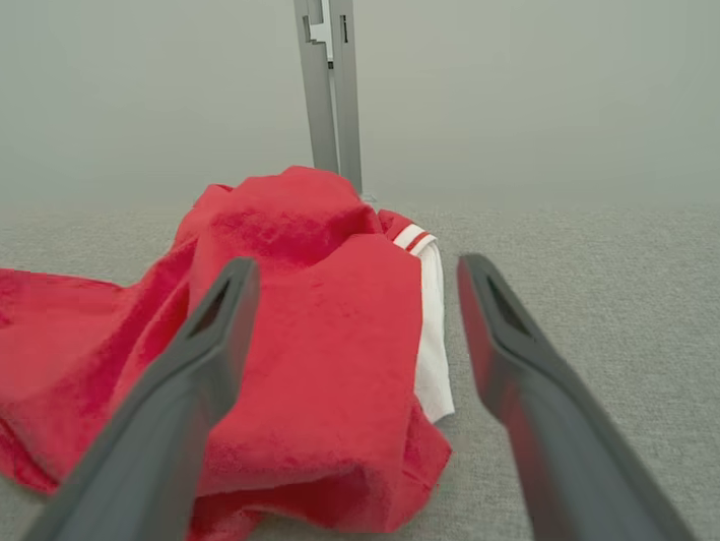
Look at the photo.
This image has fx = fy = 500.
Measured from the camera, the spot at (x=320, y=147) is 75.5 centimetres away.
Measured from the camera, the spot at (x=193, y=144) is 77.8 centimetres away.
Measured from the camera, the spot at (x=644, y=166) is 69.8 centimetres away.
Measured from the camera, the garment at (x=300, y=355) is 19.2 centimetres away.
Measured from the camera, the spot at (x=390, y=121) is 71.0 centimetres away.
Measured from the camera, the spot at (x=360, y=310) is 20.3 centimetres away.
